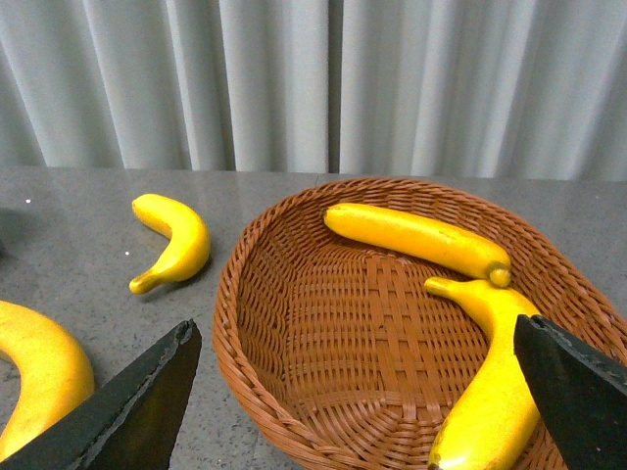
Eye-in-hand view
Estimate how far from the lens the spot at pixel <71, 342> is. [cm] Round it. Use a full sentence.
The distance between the lens and the spot at pixel <71, 342> is 27 centimeters.
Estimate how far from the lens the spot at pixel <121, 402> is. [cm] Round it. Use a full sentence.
The distance between the lens and the spot at pixel <121, 402> is 7 centimeters.
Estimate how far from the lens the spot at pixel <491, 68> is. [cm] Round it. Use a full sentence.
The distance between the lens and the spot at pixel <491, 68> is 56 centimeters.
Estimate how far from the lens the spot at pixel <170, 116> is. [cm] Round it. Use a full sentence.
The distance between the lens and the spot at pixel <170, 116> is 65 centimeters.
